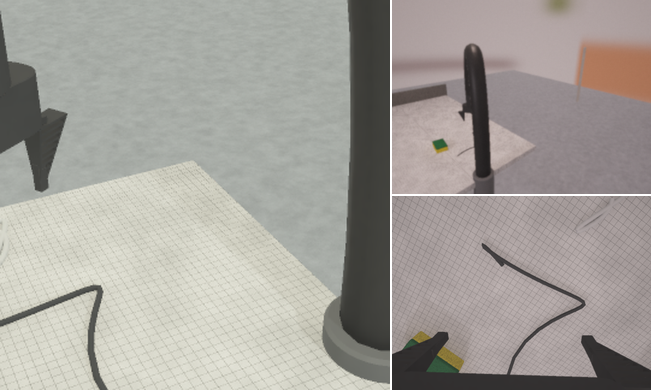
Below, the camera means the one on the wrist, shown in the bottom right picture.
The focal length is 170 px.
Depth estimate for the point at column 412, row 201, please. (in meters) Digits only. 0.213
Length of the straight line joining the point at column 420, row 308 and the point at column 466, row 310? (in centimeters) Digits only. 7.0
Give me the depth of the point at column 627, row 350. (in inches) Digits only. 10.6
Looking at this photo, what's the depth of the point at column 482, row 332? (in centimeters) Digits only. 26.7
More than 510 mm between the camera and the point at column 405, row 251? No
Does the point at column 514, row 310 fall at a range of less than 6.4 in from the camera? No
